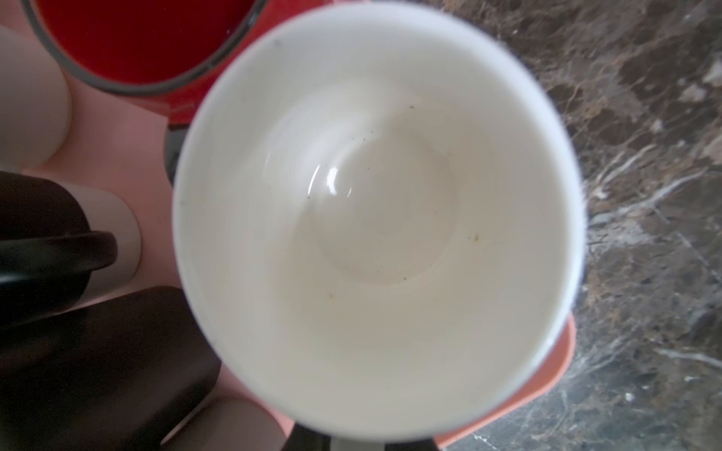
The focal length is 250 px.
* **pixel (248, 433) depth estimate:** 14 centimeters
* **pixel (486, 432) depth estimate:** 15 centimeters
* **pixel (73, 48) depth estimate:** 7 centimeters
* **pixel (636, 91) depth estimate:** 13 centimeters
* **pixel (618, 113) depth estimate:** 13 centimeters
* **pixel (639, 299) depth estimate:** 13 centimeters
